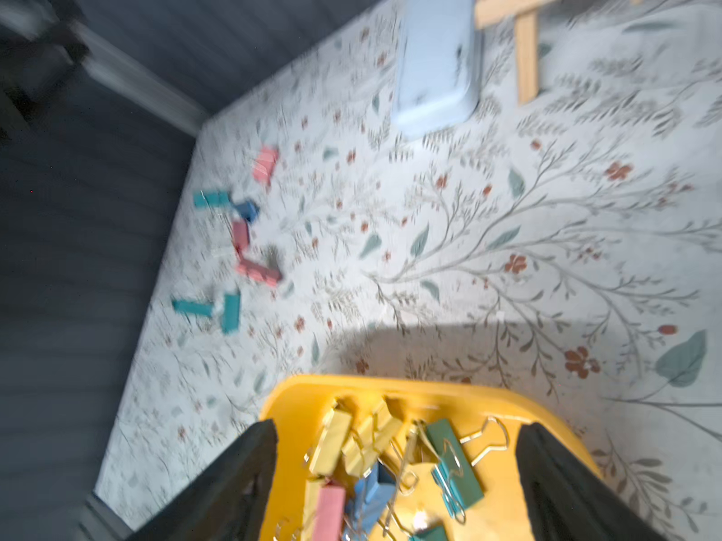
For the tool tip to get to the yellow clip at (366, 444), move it 2.7 cm to the left, 13.6 cm down and 9.1 cm forward.
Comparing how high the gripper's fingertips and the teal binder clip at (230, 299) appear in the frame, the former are lower.
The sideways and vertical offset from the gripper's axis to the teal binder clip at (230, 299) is 24.1 cm to the left and 14.5 cm down.
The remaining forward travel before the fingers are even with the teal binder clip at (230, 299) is 29.9 cm.
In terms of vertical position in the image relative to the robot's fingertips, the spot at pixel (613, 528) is further down.
